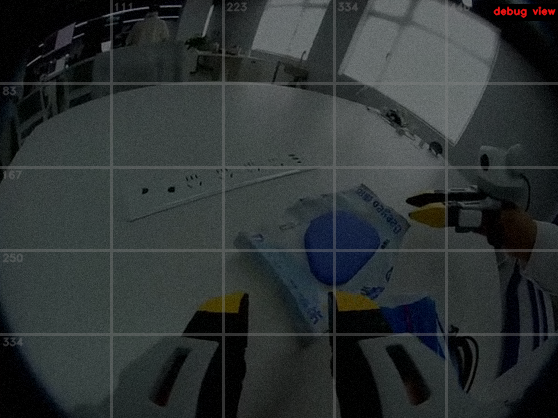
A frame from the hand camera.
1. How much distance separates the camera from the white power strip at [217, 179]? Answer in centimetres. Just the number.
23.1
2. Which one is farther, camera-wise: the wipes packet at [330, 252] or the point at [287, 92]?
point at [287, 92]
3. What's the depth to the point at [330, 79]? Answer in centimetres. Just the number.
218.2
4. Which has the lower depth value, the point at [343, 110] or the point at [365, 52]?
point at [343, 110]
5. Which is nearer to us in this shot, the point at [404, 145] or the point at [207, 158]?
point at [207, 158]
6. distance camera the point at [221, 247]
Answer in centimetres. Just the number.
17.0
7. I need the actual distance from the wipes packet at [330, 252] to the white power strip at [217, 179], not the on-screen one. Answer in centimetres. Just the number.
15.6
